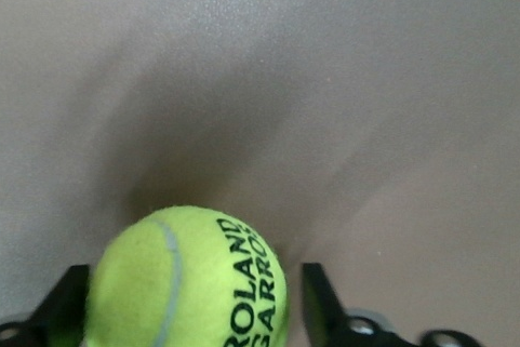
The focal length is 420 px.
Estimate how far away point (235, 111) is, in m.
0.167
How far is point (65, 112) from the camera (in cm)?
16.1
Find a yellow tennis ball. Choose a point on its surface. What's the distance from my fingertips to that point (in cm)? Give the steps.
Where the fingertips would meet: pixel (196, 277), depth: about 16.4 cm
Yellow tennis ball: pixel (186, 301), depth: about 11.3 cm
Ahead = object depth - fingertip depth = 11.3 - 16.4 = -5.1 cm
Right of the fingertips: about 0.1 cm
Down from the fingertips: about -1.2 cm
Total distance = sqrt(ahead^2 + right^2 + down^2) = sqrt((-5.1)^2 + 0.1^2 + (-1.2)^2) = 5.2 cm
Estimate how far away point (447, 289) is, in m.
0.190
